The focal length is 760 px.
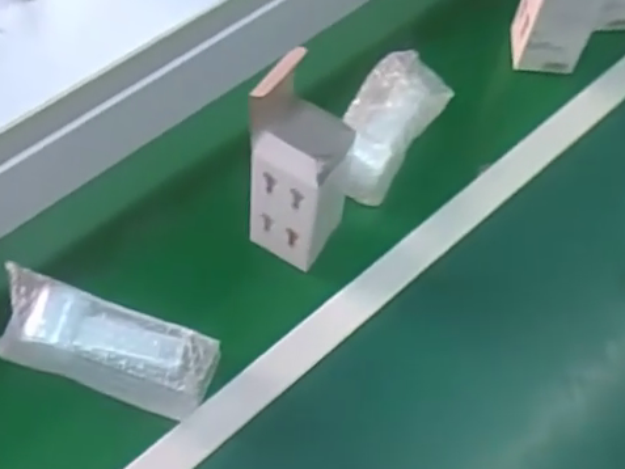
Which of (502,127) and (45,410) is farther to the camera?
(502,127)

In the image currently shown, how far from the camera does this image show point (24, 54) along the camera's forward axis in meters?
0.31

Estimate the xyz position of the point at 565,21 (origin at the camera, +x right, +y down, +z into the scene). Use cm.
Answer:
(29.8, -25.1, 90.2)

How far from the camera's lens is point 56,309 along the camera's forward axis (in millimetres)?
711

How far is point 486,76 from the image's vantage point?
3.376 feet

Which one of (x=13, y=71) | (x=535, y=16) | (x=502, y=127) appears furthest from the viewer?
(x=502, y=127)

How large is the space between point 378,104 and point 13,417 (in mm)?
497

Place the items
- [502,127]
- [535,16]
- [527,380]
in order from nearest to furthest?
[527,380] < [535,16] < [502,127]

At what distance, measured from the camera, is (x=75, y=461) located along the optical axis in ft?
2.32

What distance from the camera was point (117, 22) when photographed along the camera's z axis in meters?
0.33

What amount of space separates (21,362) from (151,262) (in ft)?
0.56

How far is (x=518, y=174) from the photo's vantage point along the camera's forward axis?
86.0cm

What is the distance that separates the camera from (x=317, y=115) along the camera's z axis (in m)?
0.70

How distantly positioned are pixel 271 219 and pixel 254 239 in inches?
1.74

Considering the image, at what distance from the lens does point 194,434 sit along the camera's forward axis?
0.70 m

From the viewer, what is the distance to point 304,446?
0.72 meters

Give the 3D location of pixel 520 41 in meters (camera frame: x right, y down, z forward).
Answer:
(0.258, -0.239, 0.945)

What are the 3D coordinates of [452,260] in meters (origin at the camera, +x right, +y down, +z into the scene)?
(0.149, 0.027, 0.811)

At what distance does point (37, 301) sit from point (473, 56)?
2.110 feet

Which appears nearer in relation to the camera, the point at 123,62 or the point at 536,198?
the point at 123,62

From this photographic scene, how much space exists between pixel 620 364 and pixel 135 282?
20.37 inches

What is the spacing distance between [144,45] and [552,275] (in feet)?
2.02
